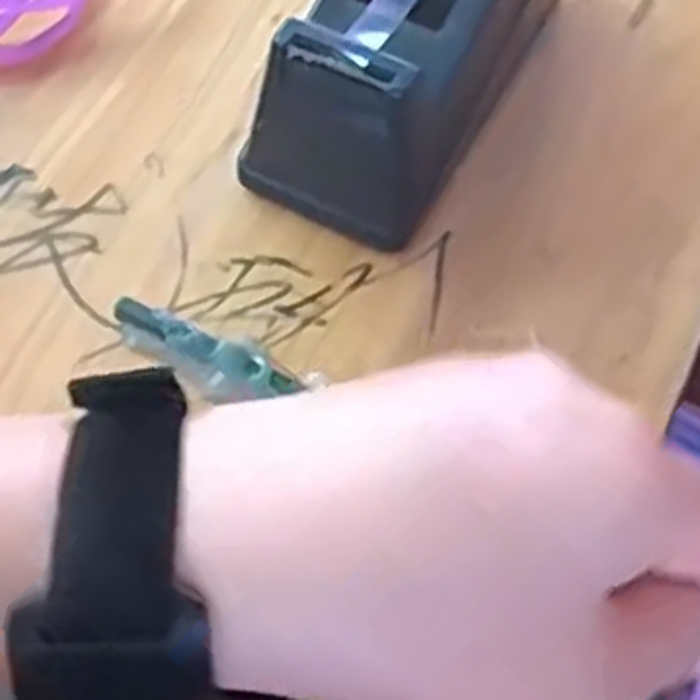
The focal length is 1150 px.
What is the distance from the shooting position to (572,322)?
1.179 feet

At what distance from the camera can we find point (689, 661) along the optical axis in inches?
10.24

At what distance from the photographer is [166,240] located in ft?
1.178

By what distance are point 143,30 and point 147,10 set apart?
0.010m

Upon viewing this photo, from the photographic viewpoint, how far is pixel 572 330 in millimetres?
358

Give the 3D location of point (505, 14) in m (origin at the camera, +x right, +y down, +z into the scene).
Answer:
(0.049, -0.107, 0.363)

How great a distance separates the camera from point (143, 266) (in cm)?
35.5

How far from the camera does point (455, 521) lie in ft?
0.724

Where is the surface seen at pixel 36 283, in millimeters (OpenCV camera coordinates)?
(-98, -21, 352)

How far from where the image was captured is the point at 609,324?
0.360 meters

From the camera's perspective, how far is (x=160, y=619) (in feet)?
0.667

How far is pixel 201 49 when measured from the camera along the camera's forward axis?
40.4 cm

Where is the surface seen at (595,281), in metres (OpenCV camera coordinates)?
(0.075, -0.023, 0.368)

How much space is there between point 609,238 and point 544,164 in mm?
34
